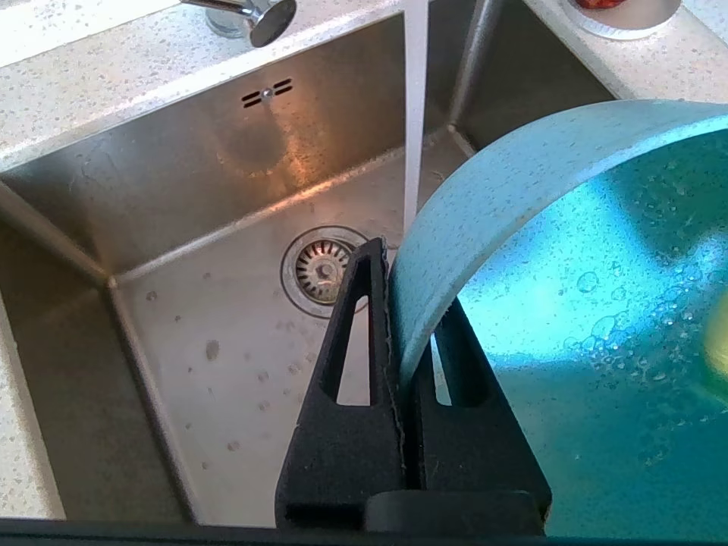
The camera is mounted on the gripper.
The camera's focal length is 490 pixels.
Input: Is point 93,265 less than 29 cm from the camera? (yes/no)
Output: no
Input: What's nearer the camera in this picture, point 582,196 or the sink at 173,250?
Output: point 582,196
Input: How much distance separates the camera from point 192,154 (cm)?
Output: roughly 46.1 cm
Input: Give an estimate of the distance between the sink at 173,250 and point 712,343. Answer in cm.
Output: roughly 52.3 cm
